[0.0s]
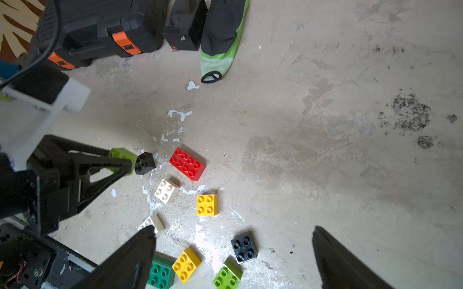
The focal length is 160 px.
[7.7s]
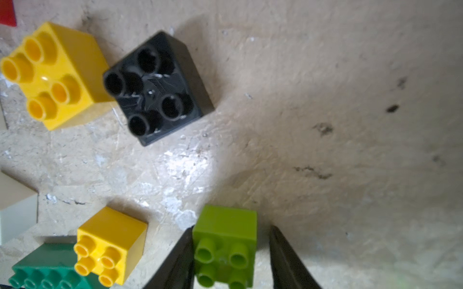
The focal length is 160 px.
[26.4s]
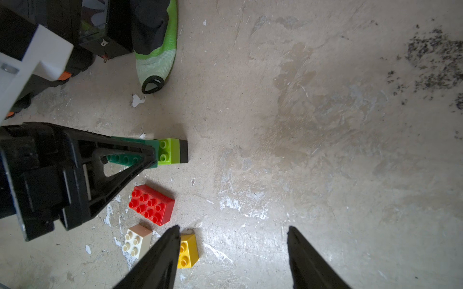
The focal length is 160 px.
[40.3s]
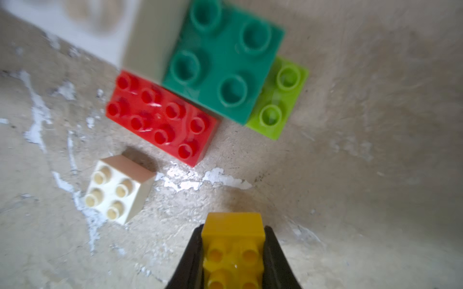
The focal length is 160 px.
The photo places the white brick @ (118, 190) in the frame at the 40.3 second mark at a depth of 104 millimeters.
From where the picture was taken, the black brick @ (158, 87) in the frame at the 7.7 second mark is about 64 millimeters away.
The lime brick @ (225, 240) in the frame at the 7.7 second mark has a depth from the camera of 77 millimeters.
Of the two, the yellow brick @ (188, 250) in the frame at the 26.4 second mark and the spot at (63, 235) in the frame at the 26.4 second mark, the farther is the spot at (63, 235) in the frame at the 26.4 second mark.
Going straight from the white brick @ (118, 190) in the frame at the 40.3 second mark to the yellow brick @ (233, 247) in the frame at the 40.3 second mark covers 79 millimeters.
